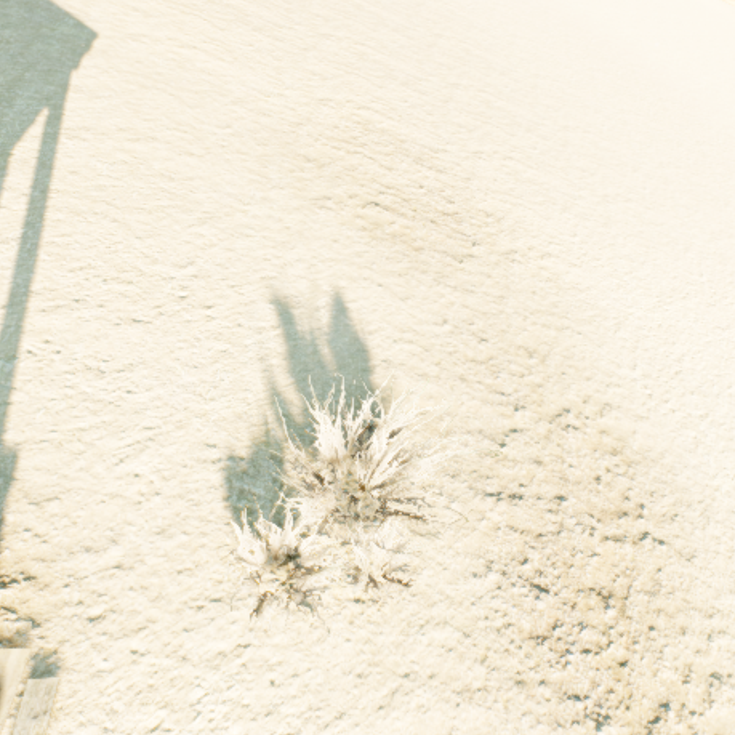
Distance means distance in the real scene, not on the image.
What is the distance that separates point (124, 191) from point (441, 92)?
9.68m

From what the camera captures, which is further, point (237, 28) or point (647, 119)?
point (647, 119)

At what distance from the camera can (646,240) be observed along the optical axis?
483 inches

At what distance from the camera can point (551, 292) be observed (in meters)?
9.39

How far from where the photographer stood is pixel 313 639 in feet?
14.8

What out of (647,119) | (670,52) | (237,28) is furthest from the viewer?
(670,52)

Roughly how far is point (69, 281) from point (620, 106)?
20.3 m

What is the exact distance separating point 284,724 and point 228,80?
1064cm

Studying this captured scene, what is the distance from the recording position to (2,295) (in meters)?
5.64

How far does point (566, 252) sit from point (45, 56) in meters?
9.94

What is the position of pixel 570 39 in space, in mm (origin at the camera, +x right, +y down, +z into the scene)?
(9254, -14844, 23219)

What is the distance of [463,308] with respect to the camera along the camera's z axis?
8.20m

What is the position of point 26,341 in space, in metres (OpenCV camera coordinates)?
(-3.50, -0.26, 5.40)

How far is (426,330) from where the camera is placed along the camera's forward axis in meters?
7.57

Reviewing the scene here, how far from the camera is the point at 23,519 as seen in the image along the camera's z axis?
14.4 ft

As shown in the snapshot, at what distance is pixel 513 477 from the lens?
6.37 metres

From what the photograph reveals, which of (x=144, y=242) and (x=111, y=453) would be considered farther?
(x=144, y=242)

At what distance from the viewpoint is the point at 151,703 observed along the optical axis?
3881mm

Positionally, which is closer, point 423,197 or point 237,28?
point 423,197

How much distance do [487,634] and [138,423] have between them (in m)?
4.09

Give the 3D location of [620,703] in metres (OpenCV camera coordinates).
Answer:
(2.55, 3.39, 5.02)

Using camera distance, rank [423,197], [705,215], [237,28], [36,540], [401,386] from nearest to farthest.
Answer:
1. [36,540]
2. [401,386]
3. [423,197]
4. [237,28]
5. [705,215]

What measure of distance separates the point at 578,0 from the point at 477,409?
113ft
